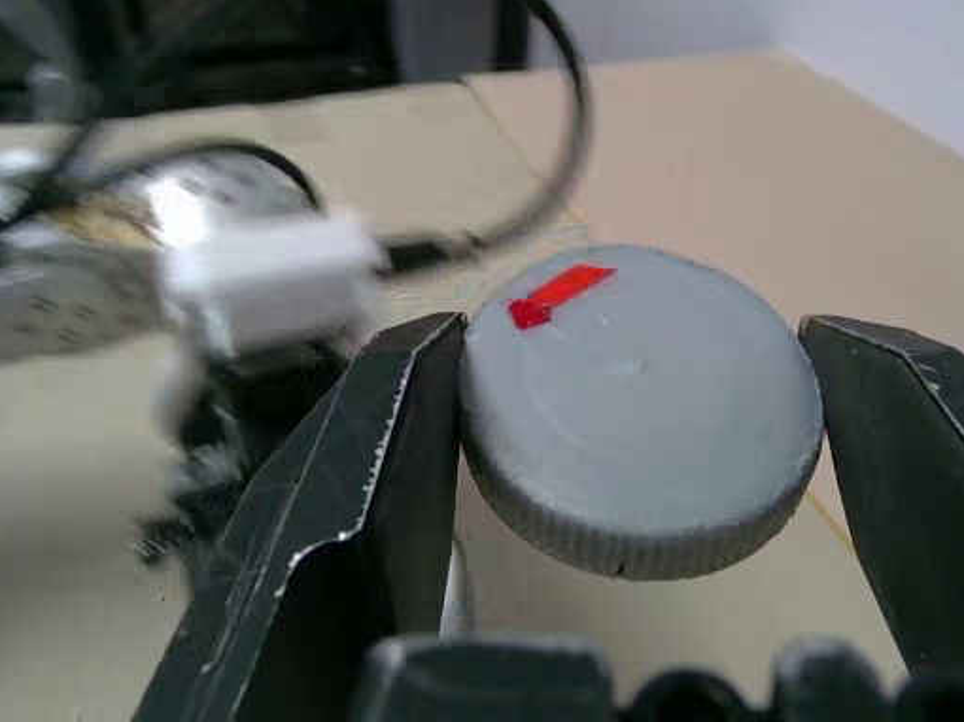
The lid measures 4.3 cm across.
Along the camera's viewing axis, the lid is 8.8 cm out.
